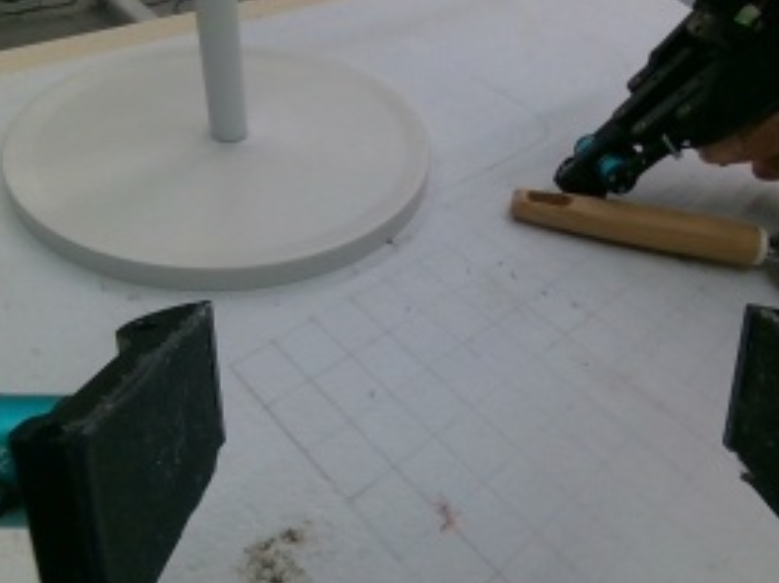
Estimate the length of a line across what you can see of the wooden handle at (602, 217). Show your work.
Real size ~ 12.4 cm
Opposite edges: (512, 200), (769, 249)
Size in pixels = sqrt((769 - 512)**2 + (249 - 200)**2) = 262 px
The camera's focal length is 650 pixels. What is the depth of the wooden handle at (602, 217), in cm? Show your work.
Distance = focal length * real size / size in pixels = 650 * 12.4 / 262 = 30.8 cm
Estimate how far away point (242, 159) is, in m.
0.32
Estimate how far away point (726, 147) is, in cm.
31.2
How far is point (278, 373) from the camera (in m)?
0.24
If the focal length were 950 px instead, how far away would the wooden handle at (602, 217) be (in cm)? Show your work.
Distance = focal length * real size / size in pixels = 950 * 12.4 / 262 = 45.0 cm
